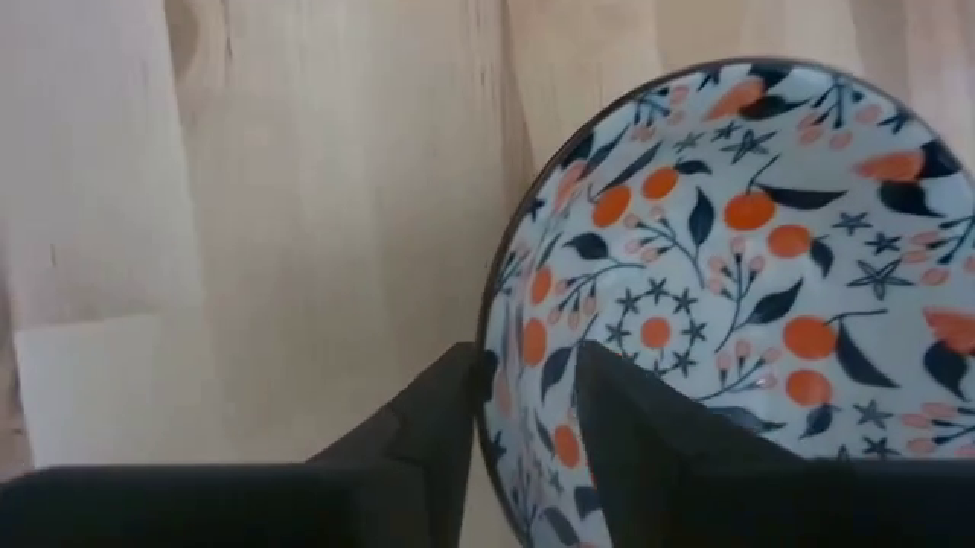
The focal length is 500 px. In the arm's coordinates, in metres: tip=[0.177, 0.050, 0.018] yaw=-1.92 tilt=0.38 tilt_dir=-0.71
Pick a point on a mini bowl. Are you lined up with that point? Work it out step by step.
Mini bowl: pixel (716, 259)
Spot straight below the gripper: (527, 360)
Gap right in the picture ≈ 0.054 m
Gap up in the picture ≈ 0.024 m
Picture right, in the arm's axes = (cos(yaw), sin(yaw)) = (cos(-1.92), sin(-1.92)) = (-0.342, -0.940)
Picture up, in the arm's axes = (-sin(yaw), cos(yaw)) = (0.940, -0.342)
Move = gap right * picture right + gap up * picture up = 0.054 * (-0.342, -0.940) + 0.024 * (0.940, -0.342) = (0.004, -0.059) m
Target = tip + move = (0.177, 0.050) + (0.004, -0.059) = (0.181, -0.009) m
Length of the move = sqrt(0.004^2 + (-0.059)^2) = 0.059 m
Lined up (within 0.02 m)? 0.059 >= 0.02, so no
